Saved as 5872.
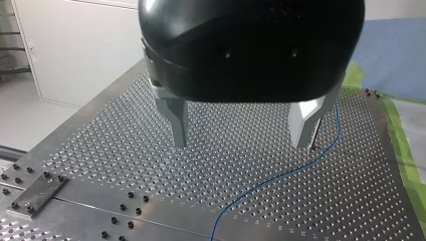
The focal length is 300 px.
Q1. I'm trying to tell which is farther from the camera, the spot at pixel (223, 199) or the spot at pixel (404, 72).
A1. spot at pixel (404, 72)

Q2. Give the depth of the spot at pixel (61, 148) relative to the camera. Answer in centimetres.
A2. 66.9

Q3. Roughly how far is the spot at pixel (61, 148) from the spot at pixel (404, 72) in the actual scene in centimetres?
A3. 121.8

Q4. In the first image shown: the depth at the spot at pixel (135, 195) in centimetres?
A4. 57.5

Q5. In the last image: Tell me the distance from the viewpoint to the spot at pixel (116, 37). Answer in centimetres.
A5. 169.1

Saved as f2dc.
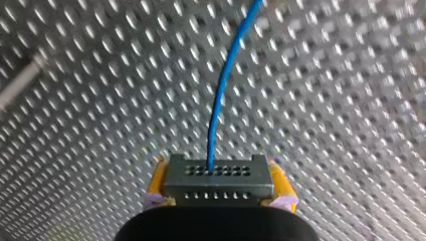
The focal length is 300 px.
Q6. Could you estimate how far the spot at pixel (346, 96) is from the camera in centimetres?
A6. 21.2

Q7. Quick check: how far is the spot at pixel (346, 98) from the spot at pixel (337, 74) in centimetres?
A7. 2.2

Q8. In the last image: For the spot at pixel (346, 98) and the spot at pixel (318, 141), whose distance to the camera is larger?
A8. spot at pixel (318, 141)

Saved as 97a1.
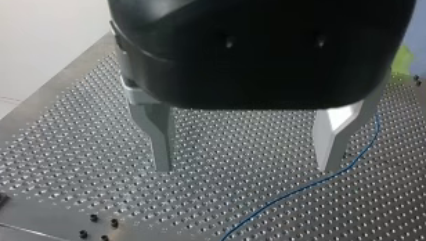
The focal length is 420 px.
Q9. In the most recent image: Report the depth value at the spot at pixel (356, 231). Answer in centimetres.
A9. 59.2

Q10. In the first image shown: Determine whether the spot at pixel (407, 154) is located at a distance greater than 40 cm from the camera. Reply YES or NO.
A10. YES

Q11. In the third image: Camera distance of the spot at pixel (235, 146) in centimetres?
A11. 74.6

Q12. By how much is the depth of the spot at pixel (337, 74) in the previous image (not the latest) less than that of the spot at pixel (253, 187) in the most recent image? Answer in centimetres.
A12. 45.6

